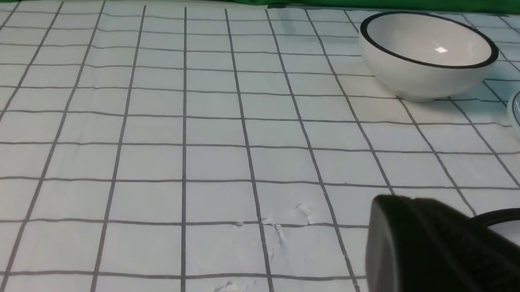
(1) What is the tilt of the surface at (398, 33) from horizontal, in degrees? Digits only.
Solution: 51
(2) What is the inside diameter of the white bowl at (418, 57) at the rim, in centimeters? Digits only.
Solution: 10.3
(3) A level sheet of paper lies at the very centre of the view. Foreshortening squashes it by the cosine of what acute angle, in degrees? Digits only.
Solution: 53
